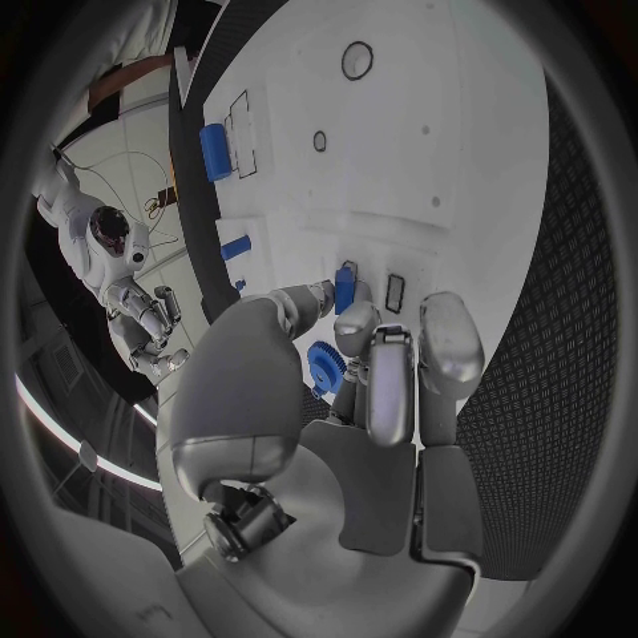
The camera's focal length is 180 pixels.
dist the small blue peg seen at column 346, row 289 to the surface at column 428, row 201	70 millimetres
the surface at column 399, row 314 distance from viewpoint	117 millimetres
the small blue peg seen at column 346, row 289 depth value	124 millimetres
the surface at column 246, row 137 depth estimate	126 millimetres
